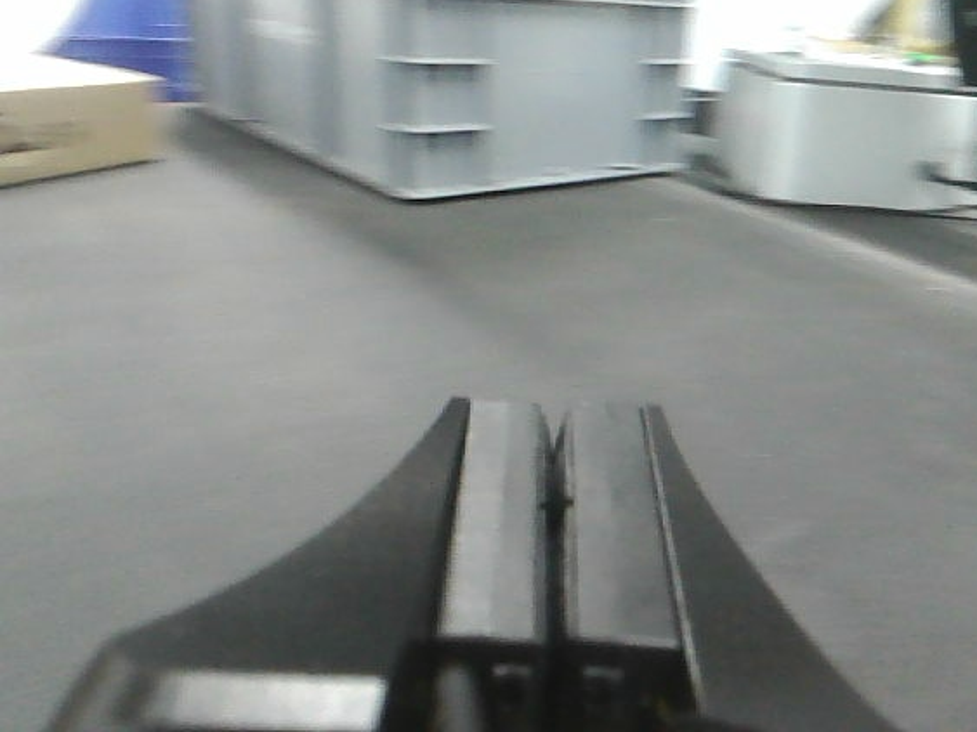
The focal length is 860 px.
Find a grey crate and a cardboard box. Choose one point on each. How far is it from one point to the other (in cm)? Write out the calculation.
Grey crate: at (434, 39), depth ≈ 79.9 cm
Cardboard box: at (70, 115), depth ≈ 82.4 cm
Gap across the image ≈ 35.6 cm
Depth gap = 82.4 - 79.9 = 2.5 cm
Straight-line distance = √(gap across the image² + depth gap²) = √(35.6² + 2.5²) = 35.7 cm
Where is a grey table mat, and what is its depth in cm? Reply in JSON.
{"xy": [261, 351], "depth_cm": 49.6}
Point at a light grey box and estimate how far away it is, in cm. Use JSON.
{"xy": [849, 127], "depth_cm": 91.0}
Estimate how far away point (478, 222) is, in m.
0.783
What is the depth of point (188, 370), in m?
0.466
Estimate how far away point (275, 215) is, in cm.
75.8
